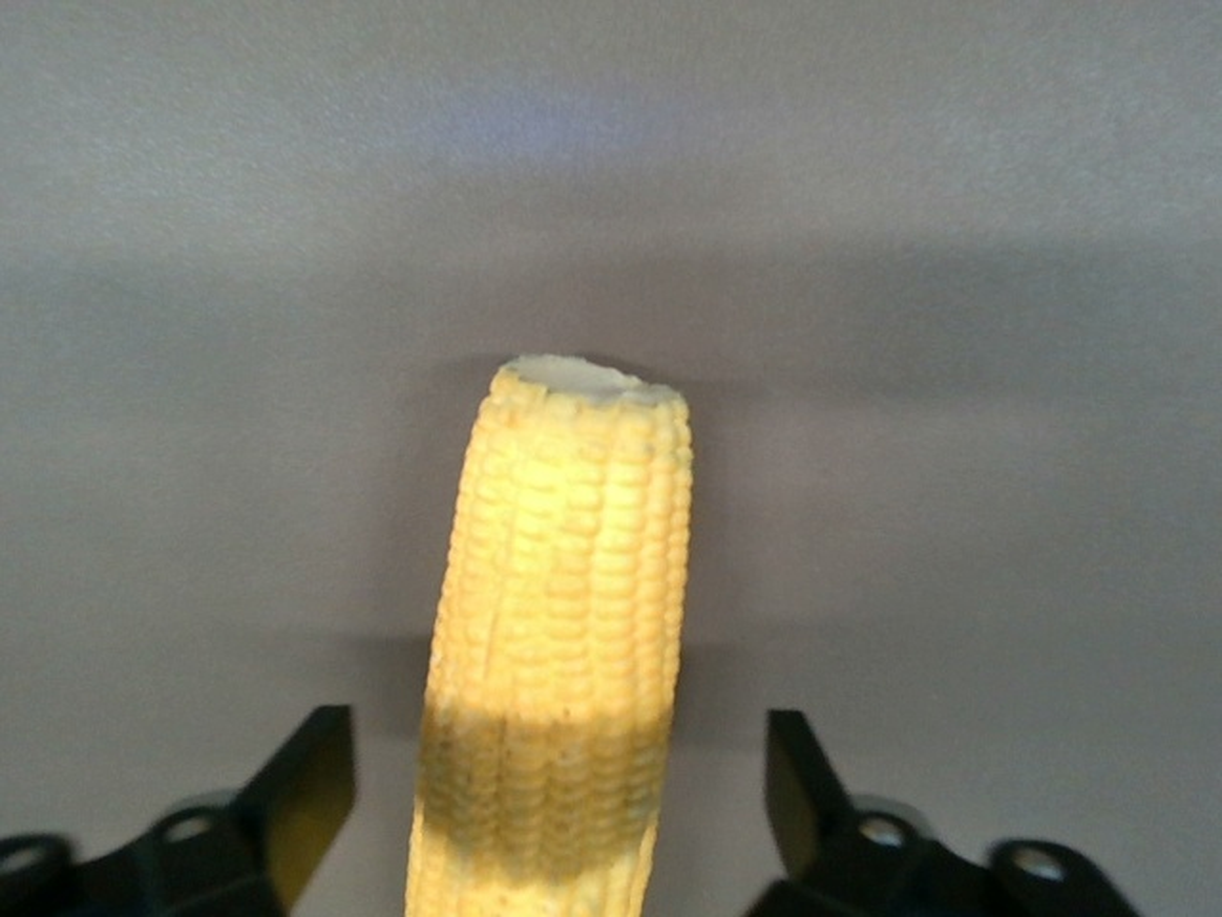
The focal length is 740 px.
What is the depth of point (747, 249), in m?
0.142
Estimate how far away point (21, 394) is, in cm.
15.4
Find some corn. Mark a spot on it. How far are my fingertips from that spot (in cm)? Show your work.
Where the fingertips would meet: at (567, 730), depth ≈ 16.4 cm
Corn: at (569, 612), depth ≈ 12.7 cm
Ahead = object depth - fingertip depth = 12.7 - 16.4 = -3.7 cm
Right of the fingertips ≈ 0.3 cm
Down from the fingertips ≈ -3.4 cm
Total distance = √(ahead² + right² + down²) = √((-3.7)² + 0.3² + (-3.4)²) = 5.0 cm
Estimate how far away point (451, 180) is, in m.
0.140
